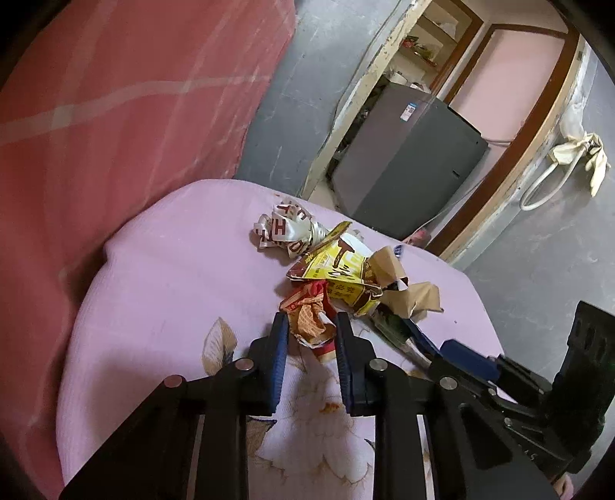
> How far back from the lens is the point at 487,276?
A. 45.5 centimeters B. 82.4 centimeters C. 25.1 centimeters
B
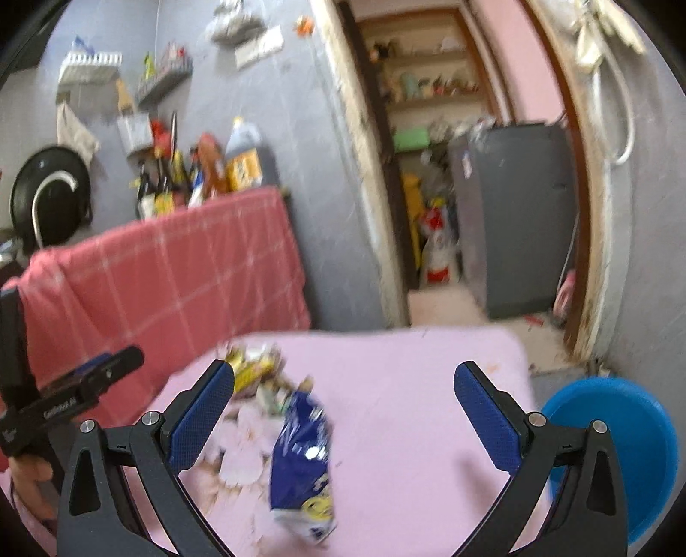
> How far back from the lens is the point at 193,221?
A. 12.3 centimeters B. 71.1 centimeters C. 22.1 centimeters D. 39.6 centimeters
D
